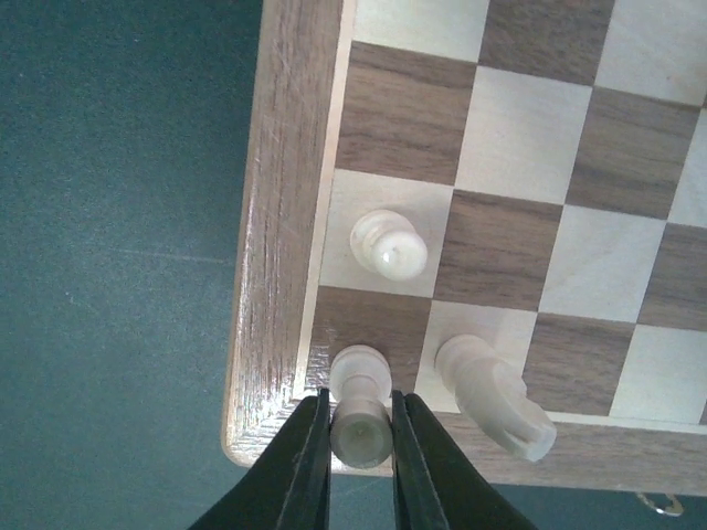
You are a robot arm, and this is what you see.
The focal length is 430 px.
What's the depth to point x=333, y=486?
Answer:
Somewhere near 6.0 in.
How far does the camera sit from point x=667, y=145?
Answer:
Its depth is about 4.4 in.
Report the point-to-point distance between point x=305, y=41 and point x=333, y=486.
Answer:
roughly 5.5 in
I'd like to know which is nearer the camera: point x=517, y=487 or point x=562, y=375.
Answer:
That's point x=562, y=375.
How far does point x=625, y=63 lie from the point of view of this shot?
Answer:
Estimated at 4.2 in.
